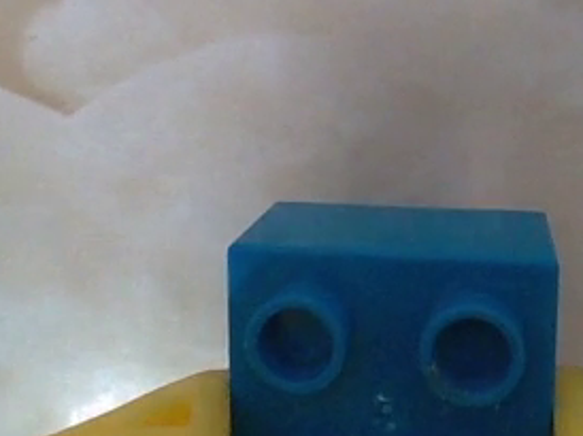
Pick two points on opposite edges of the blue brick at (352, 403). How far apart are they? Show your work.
Actual size ≈ 3.1 cm
Edges: (230, 403), (552, 403)
Size in the image = 552 − 230 = 322 px
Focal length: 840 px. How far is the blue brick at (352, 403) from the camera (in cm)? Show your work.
Depth = focal length × actual size ÷ size in the image = 840 × 3.1 ÷ 322 = 8.1 cm
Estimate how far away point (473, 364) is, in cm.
7.8
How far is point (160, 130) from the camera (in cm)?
11.3
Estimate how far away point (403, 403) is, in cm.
7.8
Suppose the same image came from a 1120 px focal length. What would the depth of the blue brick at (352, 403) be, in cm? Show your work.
Depth = focal length × actual size ÷ size in the image = 1120 × 3.1 ÷ 322 = 10.8 cm
